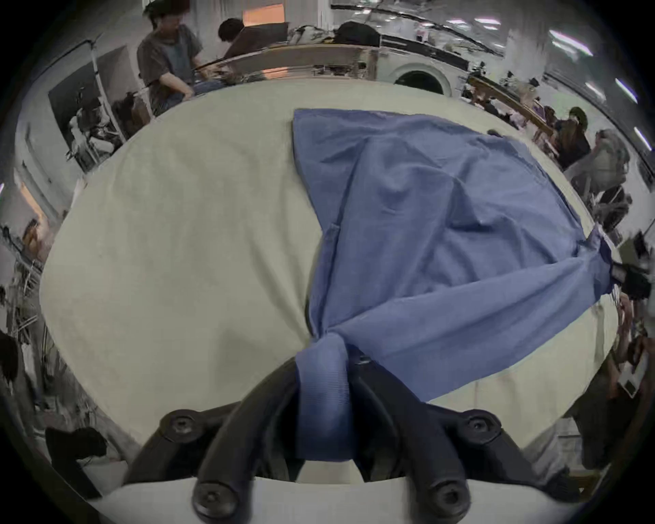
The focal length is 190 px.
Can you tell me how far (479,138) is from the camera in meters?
0.259

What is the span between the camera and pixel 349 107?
0.296 meters

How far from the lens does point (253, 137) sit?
22.5cm

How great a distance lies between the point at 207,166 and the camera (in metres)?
0.200

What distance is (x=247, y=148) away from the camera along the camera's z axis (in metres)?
0.212

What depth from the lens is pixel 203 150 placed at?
0.217 metres

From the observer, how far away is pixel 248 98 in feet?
1.234

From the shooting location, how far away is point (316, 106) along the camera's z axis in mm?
298

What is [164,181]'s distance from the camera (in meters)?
0.186
